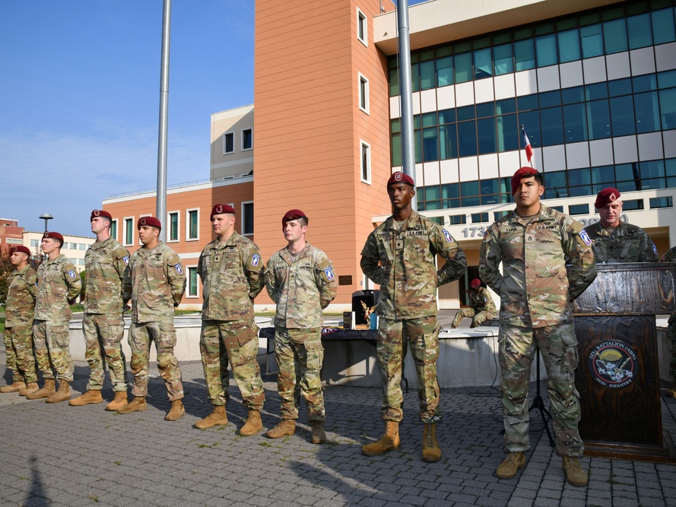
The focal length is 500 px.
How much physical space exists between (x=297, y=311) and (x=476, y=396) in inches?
123

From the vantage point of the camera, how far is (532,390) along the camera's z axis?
6847mm

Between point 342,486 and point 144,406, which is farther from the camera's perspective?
point 144,406

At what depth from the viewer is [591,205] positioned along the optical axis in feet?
75.1

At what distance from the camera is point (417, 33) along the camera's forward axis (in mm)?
28158

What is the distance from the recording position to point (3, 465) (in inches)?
167

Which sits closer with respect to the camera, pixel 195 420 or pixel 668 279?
pixel 668 279

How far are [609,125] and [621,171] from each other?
8.07 ft

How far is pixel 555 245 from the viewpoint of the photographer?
399cm

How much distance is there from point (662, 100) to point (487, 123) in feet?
27.0

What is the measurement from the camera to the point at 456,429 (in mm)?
5133

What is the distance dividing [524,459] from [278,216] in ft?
79.8

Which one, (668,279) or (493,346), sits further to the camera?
(493,346)

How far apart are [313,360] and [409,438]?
3.87 ft

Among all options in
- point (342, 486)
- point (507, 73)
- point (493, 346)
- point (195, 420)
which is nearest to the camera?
point (342, 486)

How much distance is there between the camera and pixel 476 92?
2832cm

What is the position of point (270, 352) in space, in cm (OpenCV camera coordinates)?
(-123, 179, 908)

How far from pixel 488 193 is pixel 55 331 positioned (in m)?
24.4

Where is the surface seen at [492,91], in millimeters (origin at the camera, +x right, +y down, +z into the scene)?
(8564, -8989, 27936)

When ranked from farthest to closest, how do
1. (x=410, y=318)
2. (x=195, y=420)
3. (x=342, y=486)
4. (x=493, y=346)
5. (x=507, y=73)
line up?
(x=507, y=73) → (x=493, y=346) → (x=195, y=420) → (x=410, y=318) → (x=342, y=486)

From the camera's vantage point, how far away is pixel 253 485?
3.70 metres

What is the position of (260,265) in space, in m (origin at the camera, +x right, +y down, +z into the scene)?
(-0.88, 0.14, 5.68)

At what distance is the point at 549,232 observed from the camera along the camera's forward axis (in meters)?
4.01
